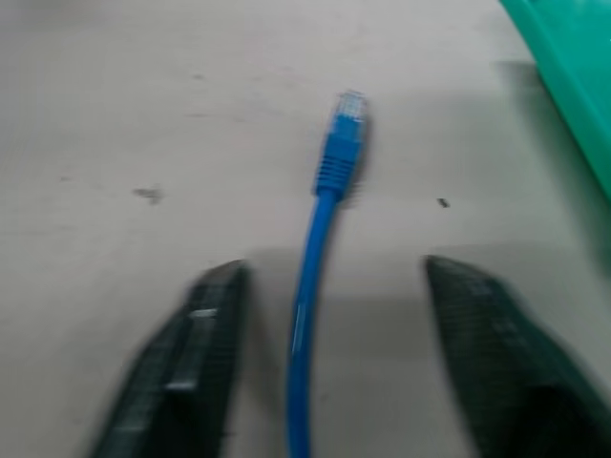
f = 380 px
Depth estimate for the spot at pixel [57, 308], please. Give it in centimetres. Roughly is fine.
Roughly 10 centimetres.
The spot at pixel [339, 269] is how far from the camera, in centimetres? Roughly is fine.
The spot at pixel [339, 269] sits about 11 centimetres away.
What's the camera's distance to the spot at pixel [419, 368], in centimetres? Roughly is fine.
Approximately 9 centimetres.
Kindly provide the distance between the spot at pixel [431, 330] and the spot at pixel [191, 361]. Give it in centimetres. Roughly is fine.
About 6 centimetres apart.
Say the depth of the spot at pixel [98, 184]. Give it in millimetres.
It's roughly 118 millimetres from the lens.
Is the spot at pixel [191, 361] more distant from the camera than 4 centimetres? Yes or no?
yes
